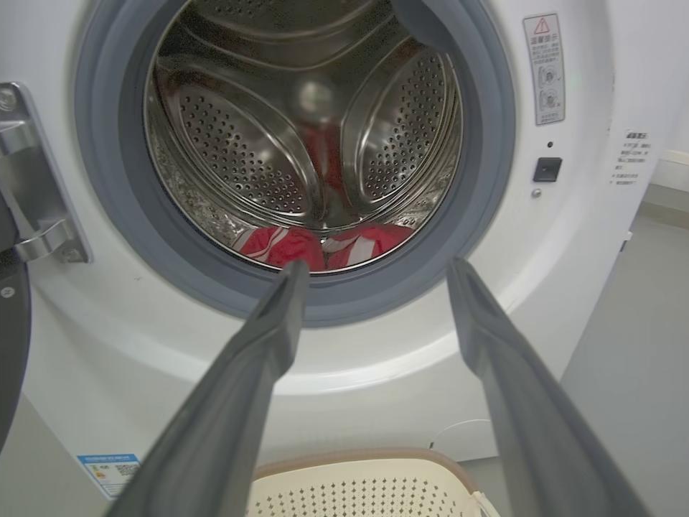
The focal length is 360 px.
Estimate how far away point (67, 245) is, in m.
0.291
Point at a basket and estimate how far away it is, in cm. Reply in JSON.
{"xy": [388, 482], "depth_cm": 44.3}
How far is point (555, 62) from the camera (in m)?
0.275
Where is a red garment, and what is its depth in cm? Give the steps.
Pixel: (273, 245)
Opposite edges: (236, 241), (321, 250)
Span in the image = √((321 - 236)² + (250 - 241)²) = 85 px
True span ≈ 13.4 cm
Depth = focal length × true span / span in the image = 360 × 13.4 / 85 = 56.8 cm
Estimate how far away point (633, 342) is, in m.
0.806
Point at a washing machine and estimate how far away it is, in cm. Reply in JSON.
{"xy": [194, 126], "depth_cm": 63.0}
